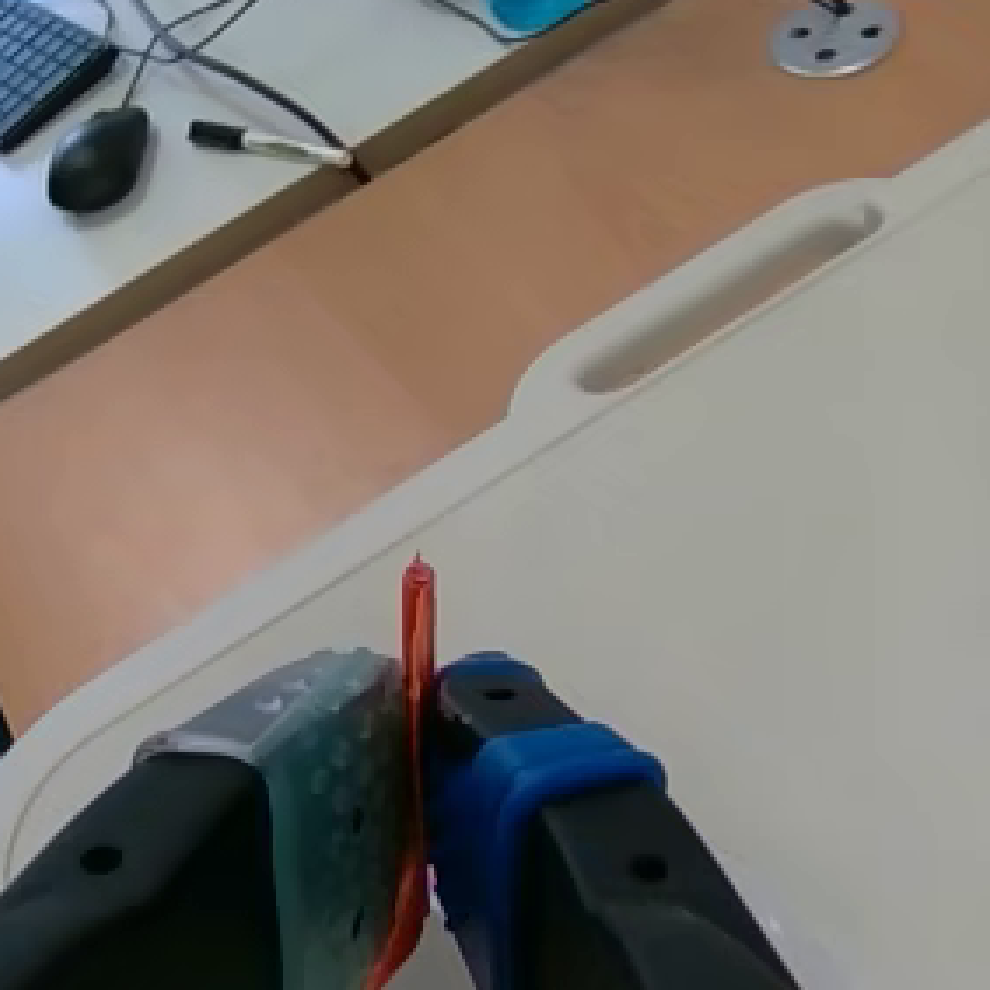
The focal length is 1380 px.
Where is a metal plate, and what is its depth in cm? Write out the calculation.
Position in the image: (820, 43)
Endpoints: (771, 52), (902, 27)
Size in the image = sqrt((902 - 771)**2 + (52 - 27)**2) = 133 px
True size ~ 7.6 cm
Depth = focal length * true size / size in the image = 1380 * 7.6 / 133 = 78.9 cm
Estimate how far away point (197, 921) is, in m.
0.092
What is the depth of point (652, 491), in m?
0.364
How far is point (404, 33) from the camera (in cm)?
91.4
